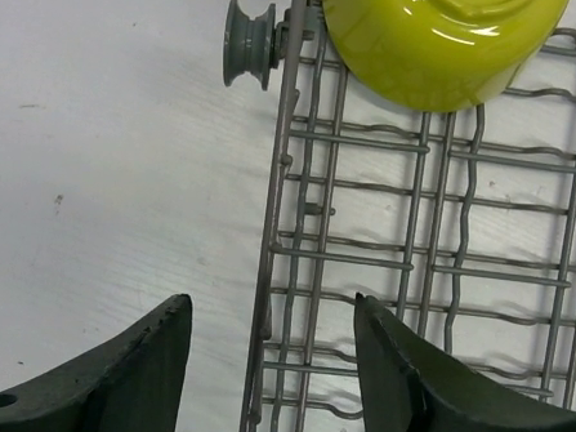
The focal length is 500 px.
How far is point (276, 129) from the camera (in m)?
0.25
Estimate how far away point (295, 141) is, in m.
0.25
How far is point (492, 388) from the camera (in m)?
0.08
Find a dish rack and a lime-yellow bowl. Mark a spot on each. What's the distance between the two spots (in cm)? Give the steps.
Dish rack: at (525, 272), depth ≈ 26.3 cm
Lime-yellow bowl: at (436, 17), depth ≈ 19.4 cm
Offset in the image plane ≈ 12.2 cm
Depth offset = 26.3 − 19.4 = 6.9 cm
Total distance = √(offset in the image plane² + depth offset²) = √(12.2² + 6.9²) = 14.0 cm
